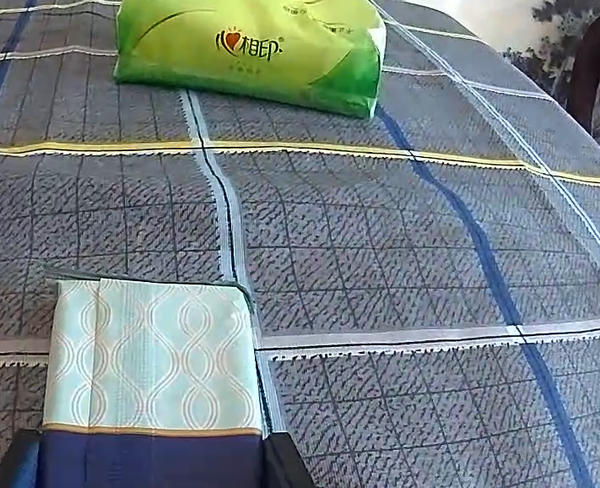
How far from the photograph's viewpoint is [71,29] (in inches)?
12.00

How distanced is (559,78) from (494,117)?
0.756m

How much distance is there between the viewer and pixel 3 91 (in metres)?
0.231

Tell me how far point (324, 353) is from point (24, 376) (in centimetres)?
8.8

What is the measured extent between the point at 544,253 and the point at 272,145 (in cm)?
13.6

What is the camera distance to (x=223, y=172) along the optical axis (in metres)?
0.210

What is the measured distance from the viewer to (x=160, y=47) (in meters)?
0.236

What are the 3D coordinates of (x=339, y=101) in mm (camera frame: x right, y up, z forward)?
(23, 72, 260)

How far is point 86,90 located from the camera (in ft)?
0.795

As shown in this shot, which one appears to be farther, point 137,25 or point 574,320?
point 137,25

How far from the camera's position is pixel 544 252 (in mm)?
227

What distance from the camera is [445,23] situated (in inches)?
19.20

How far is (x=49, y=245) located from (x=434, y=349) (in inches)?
5.27

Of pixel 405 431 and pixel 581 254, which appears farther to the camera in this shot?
pixel 581 254

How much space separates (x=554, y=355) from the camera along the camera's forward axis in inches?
7.08

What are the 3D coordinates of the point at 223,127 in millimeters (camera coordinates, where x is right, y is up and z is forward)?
(-34, 54, 236)

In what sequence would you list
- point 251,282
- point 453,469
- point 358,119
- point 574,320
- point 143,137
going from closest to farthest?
1. point 453,469
2. point 251,282
3. point 574,320
4. point 143,137
5. point 358,119
